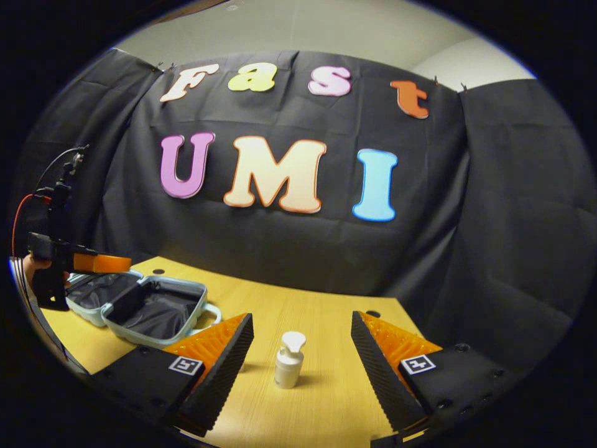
Input: How far from the camera would you say pixel (444,211) is?
[a] 115.9 cm
[b] 70.5 cm
Output: b
Input: Please tell me the depth of the pump bottle at (288,361) as seen from the camera.
[a] 23.4 cm
[b] 12.9 cm
Output: a
Input: Does pixel (242,309) or pixel (215,228) sit farther from the camera?
[a] pixel (215,228)
[b] pixel (242,309)
Output: a
Input: Checking: how far is pixel (445,175) from the pump bottle at (288,361)?
[a] 153.5 cm
[b] 247.0 cm
[c] 95.4 cm
[d] 59.3 cm
Output: c
Input: For my depth test, please say which of pixel (445,175) and pixel (204,292) is the farther object.
[a] pixel (204,292)
[b] pixel (445,175)
Output: b
Input: pixel (407,327) or pixel (400,210) nearer to camera
[a] pixel (400,210)
[b] pixel (407,327)
Output: b
